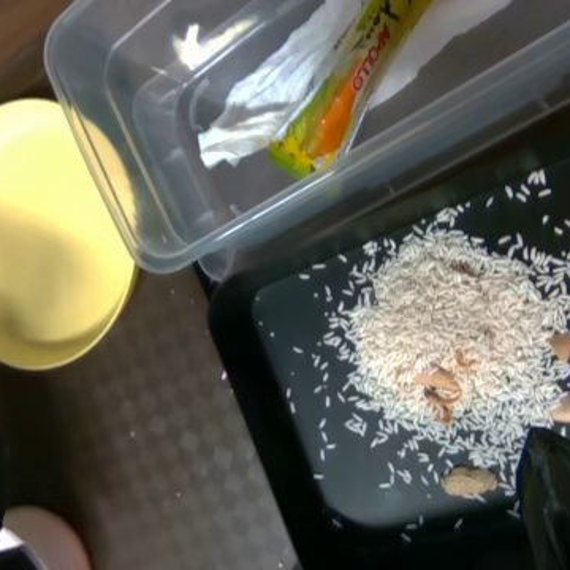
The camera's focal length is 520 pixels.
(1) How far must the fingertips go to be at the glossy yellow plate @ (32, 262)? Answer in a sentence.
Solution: Measured from the fingertips, the glossy yellow plate is 32.7 centimeters away.
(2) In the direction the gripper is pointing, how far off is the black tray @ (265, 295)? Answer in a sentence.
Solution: Ignoring sideways offset, the black tray is ahead of the fingertips along the tool axis by 20.9 centimeters.
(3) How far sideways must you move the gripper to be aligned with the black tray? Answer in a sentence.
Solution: Seen from the wrist camera, the black tray is offset from the fingertips by 0.3 centimeters right.
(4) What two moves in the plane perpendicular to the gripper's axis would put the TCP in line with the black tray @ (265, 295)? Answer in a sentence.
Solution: The in-plane displacement from the gripper axis to the black tray @ (265, 295) amounts to 0.3 centimeters right and 6.5 centimeters down.
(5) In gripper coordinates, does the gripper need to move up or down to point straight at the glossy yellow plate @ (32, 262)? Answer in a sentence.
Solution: For pointing at the glossy yellow plate @ (32, 262), the required vertical shift in the tool frame is down.
